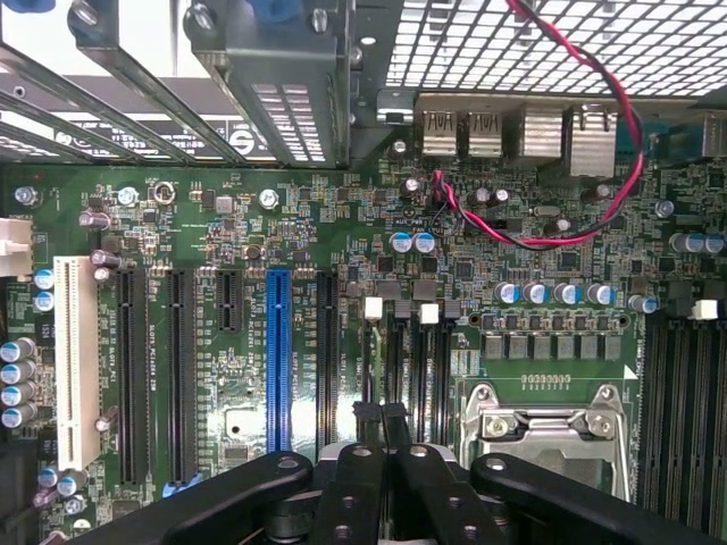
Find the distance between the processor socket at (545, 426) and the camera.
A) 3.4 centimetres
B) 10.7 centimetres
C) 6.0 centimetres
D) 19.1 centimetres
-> D
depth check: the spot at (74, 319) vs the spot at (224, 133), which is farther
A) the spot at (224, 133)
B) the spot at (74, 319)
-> B
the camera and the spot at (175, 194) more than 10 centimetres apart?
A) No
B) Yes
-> B
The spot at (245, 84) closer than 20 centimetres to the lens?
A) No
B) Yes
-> B
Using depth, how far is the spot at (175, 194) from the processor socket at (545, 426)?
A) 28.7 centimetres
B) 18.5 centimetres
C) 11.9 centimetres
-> B
